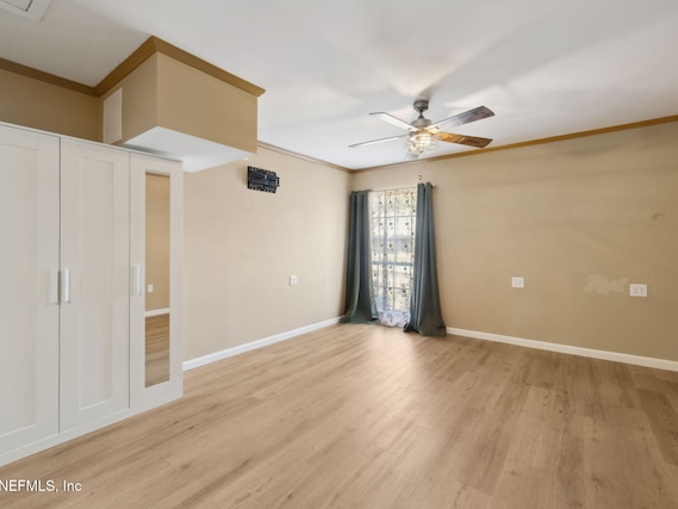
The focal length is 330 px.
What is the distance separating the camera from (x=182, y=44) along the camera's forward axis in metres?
2.13

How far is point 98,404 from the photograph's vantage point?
2.27 m

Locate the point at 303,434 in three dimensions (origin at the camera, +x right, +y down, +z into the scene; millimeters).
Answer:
(-250, 1239, 2247)

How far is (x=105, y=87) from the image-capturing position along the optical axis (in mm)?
2582

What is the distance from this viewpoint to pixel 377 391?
2.93 metres

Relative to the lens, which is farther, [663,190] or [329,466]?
[663,190]

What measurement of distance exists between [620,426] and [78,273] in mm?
3974

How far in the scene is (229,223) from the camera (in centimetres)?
380

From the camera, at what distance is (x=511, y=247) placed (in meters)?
4.36

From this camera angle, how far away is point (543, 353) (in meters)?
4.01

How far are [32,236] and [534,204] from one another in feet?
16.2

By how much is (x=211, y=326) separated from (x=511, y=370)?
326 cm

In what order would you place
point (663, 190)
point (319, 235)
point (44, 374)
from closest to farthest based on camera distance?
point (44, 374) → point (663, 190) → point (319, 235)

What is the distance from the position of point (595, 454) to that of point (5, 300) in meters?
3.74

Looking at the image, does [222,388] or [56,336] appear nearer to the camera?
[56,336]

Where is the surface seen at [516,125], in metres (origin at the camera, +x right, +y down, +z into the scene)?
(1.92, -1.40, 3.60)

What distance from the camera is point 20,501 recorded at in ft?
5.36

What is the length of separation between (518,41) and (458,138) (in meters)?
0.92

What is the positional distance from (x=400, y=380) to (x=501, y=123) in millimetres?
2871

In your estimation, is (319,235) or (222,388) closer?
(222,388)

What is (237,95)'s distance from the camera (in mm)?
2593

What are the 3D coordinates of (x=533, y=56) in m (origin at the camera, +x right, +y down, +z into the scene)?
(1.33, -1.36, 2.29)

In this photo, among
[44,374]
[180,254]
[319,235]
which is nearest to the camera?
[44,374]
